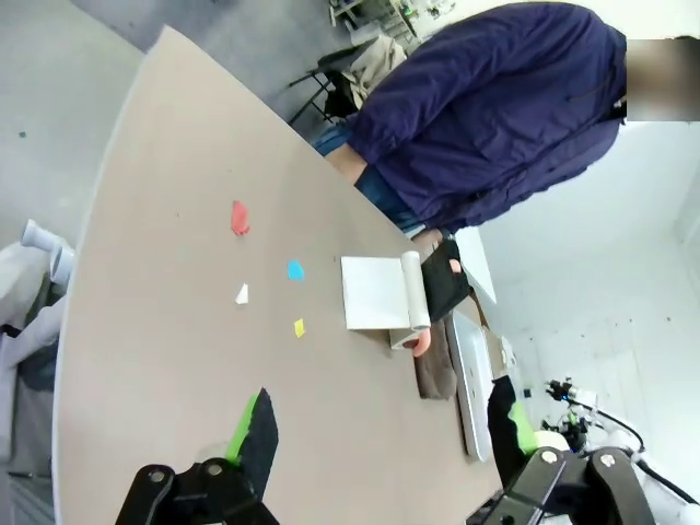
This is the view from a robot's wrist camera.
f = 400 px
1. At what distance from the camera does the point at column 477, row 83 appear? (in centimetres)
Approximately 67.4 cm
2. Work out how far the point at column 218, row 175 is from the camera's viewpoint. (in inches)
Approximately 14.6 in
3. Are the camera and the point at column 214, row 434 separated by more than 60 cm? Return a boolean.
False
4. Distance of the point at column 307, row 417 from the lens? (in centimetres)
Approximately 37.9 cm
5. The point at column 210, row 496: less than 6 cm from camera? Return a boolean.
False
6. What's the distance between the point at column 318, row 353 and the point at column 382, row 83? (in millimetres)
Approximately 539 mm
